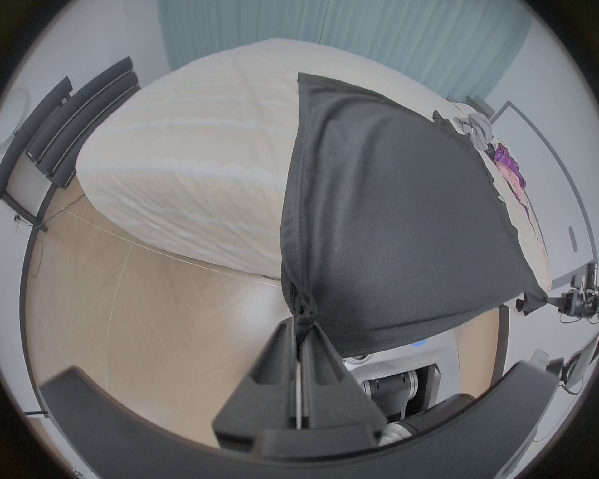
From the camera's viewpoint, the farther of the point at column 247, row 117 and the point at column 172, row 163 is the point at column 247, row 117.
Of the point at column 330, row 209 and the point at column 175, row 285, the camera is farther from the point at column 175, row 285.
In this image, the depth of the point at column 196, row 319 is roughly 44.4 centimeters.
The point at column 370, row 168 sits 17.9 centimeters from the camera.
The distance from the point at column 196, row 319 to the point at column 247, row 117 is 56.8 centimeters.
The estimated distance from the point at column 330, row 209 to the point at column 273, row 201 is 6.0 centimeters.
The vector from the point at column 172, row 163 to the point at column 370, row 168 has a length of 24.0 centimeters.
The point at column 273, row 201 lies at roughly 16.6 centimeters from the camera.
